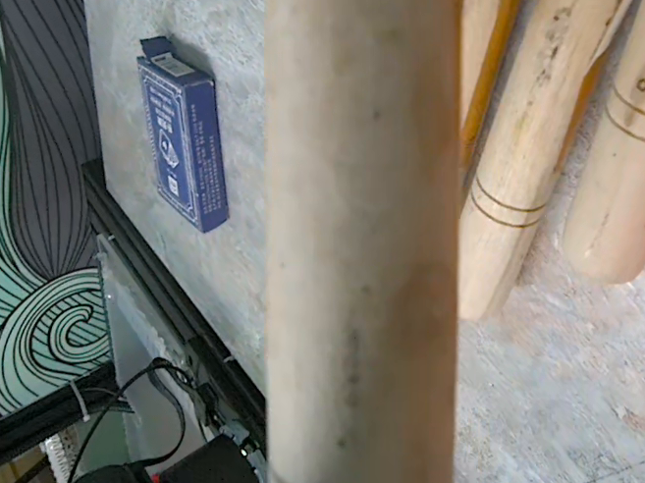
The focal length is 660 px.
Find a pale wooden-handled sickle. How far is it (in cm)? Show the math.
Location: (361, 136)
Endpoints: (266, 163), (461, 164)
Span in the image = √((461 − 266)² + (164 − 163)²) = 195 px
True span ≈ 2.0 cm
Depth = focal length × true span / span in the image = 660 × 2.0 / 195 = 6.8 cm
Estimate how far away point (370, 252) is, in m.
0.066
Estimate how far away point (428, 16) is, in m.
0.065
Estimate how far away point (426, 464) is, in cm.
7.1
